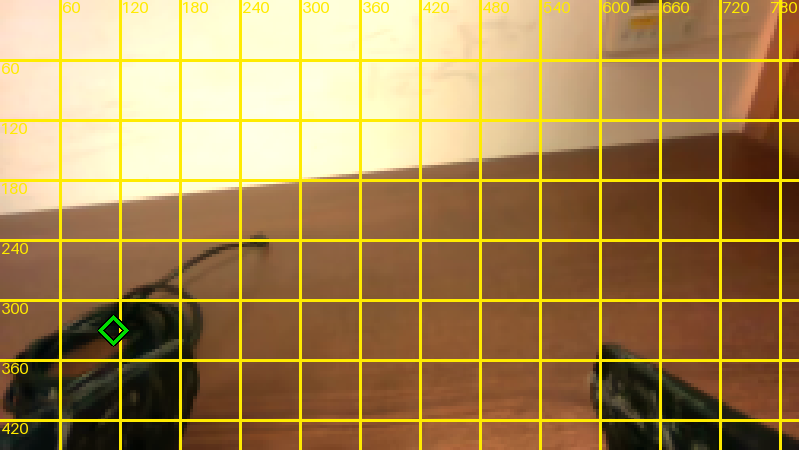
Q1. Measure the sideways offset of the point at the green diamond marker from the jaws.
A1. 0.245 m to the left

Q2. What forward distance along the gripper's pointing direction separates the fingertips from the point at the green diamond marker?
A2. 0.203 m

